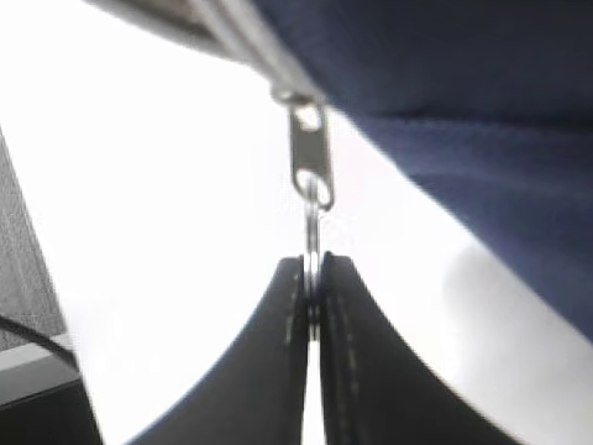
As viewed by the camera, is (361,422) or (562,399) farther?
(562,399)

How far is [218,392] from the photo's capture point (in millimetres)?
77

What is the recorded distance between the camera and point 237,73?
226 mm

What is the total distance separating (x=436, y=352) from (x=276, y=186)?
7.6 centimetres

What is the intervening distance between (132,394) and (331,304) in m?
0.144

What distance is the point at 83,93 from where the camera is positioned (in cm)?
26.1

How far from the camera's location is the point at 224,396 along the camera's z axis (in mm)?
76

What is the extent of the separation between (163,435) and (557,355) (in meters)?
0.124

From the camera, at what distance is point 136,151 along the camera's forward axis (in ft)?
0.790

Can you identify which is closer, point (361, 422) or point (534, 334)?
point (361, 422)

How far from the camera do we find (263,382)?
0.078 metres

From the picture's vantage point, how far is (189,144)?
0.752 feet

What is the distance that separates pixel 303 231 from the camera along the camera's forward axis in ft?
0.658

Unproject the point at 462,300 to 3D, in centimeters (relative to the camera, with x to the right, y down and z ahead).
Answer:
(4.7, 2.2, 17.4)

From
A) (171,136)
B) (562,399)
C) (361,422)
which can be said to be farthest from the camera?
(171,136)

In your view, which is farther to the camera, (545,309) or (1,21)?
(1,21)

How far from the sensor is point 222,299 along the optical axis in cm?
21.0

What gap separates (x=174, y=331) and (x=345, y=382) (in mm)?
147

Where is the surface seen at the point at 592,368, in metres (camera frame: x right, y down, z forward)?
(0.075, 0.037, 0.156)

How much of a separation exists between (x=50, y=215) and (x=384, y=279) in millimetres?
146

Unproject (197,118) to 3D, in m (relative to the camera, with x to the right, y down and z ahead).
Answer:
(-0.038, -0.040, 0.230)

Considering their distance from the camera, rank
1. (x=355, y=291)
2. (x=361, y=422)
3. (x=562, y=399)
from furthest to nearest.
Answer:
(x=562, y=399)
(x=355, y=291)
(x=361, y=422)
